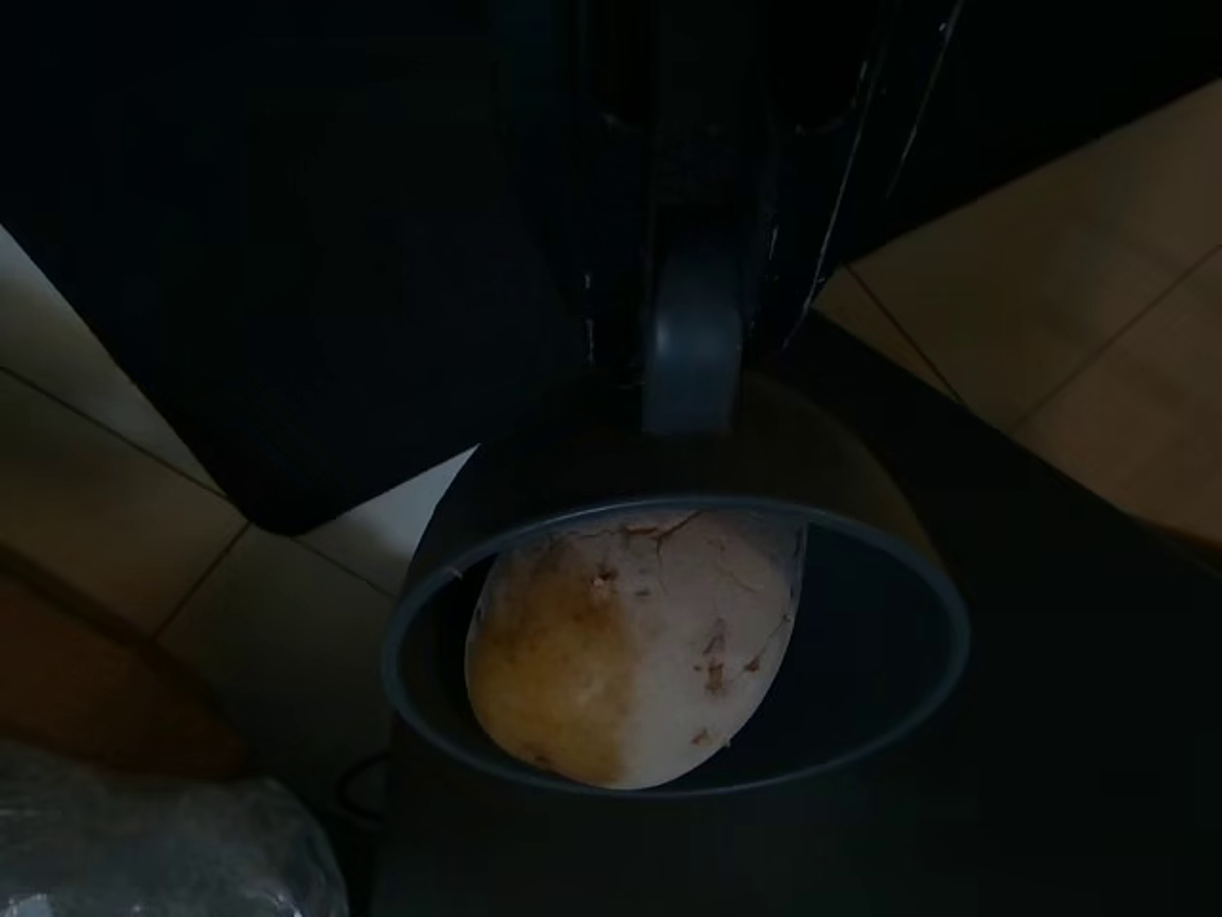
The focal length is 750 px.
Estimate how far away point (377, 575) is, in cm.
78.6
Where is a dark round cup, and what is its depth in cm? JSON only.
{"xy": [566, 478], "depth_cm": 8.2}
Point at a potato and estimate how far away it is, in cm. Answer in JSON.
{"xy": [631, 635], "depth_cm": 9.9}
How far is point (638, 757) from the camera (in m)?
0.110
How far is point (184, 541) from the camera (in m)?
0.728
